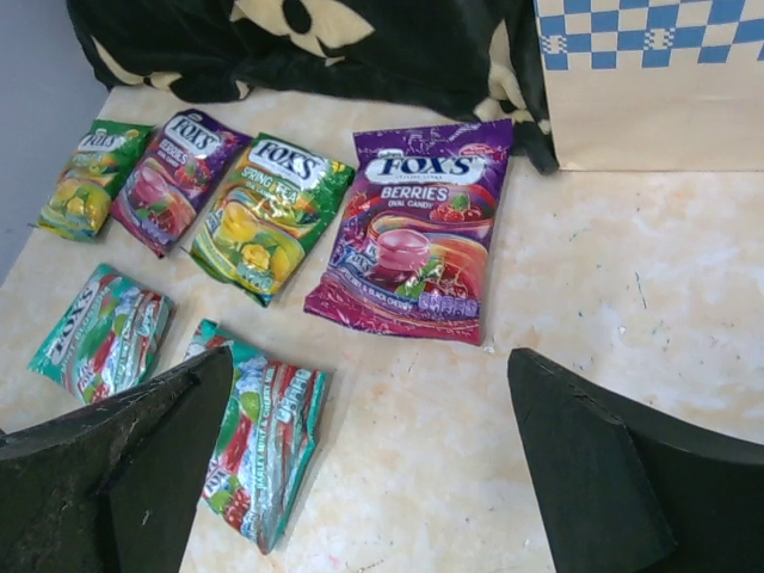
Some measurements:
- Placing a thin print of this photo face down on a lightbox and looking down through the paper, which side would the purple packet located at 171,184 appear on: left or right?
- right
- If a gradient fades the image to black at its top edge, which of the teal packet located at 99,351 or the purple packet located at 171,184 would be dimmed more?
- the purple packet
